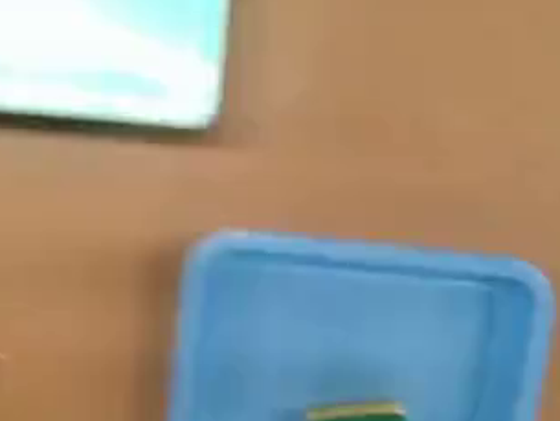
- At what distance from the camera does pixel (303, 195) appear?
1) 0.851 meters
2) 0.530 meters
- 2) 0.530 meters
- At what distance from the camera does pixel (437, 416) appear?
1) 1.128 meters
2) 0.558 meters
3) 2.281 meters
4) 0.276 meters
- 2) 0.558 meters
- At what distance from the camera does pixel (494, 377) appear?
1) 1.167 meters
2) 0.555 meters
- 2) 0.555 meters
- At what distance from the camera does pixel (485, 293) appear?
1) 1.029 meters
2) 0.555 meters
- 2) 0.555 meters
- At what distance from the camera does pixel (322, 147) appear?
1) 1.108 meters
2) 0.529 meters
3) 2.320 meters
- 2) 0.529 meters
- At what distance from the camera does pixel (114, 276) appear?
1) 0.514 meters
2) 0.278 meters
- 1) 0.514 meters
